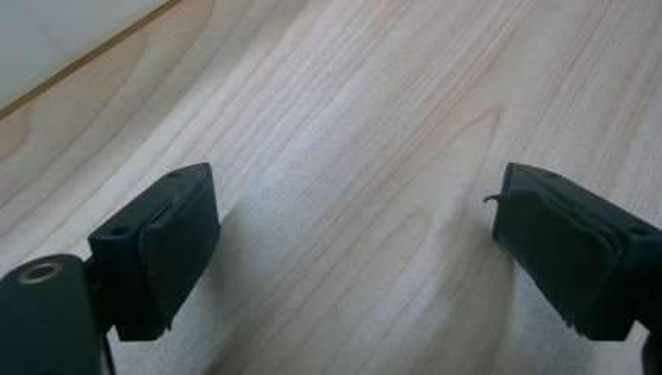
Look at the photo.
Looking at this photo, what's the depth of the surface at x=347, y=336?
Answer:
around 8.9 cm
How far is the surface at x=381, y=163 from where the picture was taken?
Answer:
around 11.0 cm
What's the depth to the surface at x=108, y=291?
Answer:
around 6.2 cm
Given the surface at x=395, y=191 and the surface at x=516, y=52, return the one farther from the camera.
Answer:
the surface at x=516, y=52
